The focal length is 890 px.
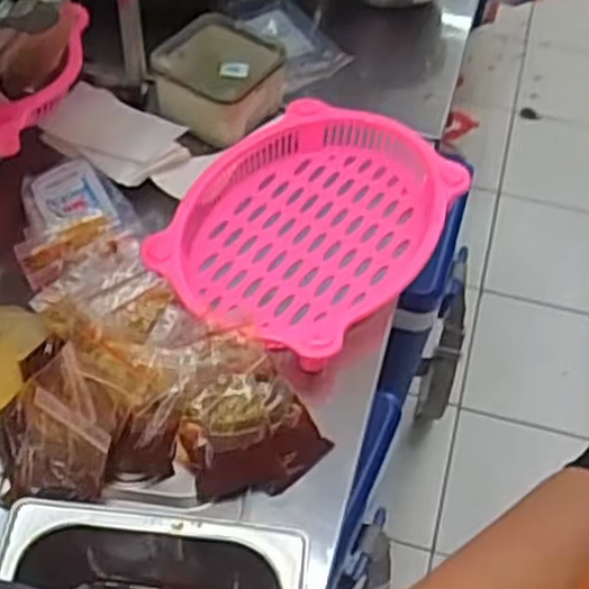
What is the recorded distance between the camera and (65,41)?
2.642 ft

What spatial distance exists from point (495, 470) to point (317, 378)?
3.238 ft

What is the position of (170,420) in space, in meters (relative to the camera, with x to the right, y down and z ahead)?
(-0.086, 0.088, 0.616)

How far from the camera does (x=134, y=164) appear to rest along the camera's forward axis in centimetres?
80.7

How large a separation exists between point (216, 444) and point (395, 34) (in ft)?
1.99

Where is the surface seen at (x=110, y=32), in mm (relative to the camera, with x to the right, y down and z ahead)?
(-197, -280, 957)

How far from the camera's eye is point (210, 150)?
0.87 meters

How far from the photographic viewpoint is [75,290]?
678 millimetres

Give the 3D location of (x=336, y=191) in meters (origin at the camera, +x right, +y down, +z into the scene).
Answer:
(0.039, -0.095, 0.836)

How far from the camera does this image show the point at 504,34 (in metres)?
2.24

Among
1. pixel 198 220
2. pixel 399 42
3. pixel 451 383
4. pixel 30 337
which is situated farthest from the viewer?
pixel 451 383

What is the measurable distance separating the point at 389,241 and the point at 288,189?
11.1 cm

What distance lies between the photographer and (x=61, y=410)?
60.1 cm

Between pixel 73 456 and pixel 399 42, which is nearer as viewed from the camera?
pixel 73 456

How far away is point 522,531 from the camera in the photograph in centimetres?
45.1

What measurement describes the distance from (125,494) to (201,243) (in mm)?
247

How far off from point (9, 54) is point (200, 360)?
0.32 metres

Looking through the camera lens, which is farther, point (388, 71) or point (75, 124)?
point (388, 71)

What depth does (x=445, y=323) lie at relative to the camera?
141.8cm

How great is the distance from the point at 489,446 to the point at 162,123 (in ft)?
3.30

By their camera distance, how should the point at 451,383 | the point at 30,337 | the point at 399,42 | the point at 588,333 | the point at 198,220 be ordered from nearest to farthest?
1. the point at 30,337
2. the point at 198,220
3. the point at 399,42
4. the point at 451,383
5. the point at 588,333

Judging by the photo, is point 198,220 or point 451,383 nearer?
point 198,220

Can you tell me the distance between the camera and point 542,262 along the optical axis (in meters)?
1.89
